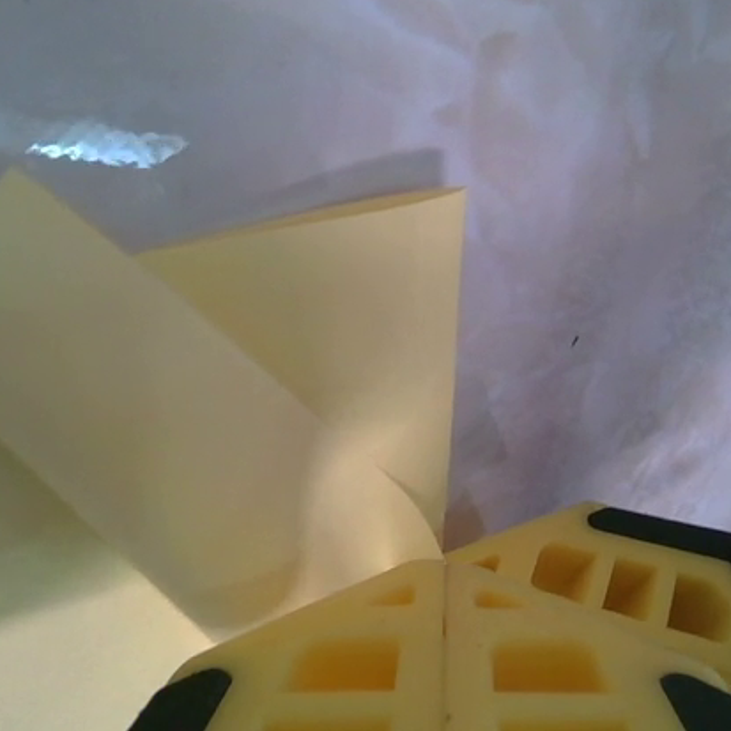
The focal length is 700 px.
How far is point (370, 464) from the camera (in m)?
0.11
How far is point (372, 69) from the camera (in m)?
0.09
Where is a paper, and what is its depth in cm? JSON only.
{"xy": [248, 507], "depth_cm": 9.7}
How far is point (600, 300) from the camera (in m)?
0.15
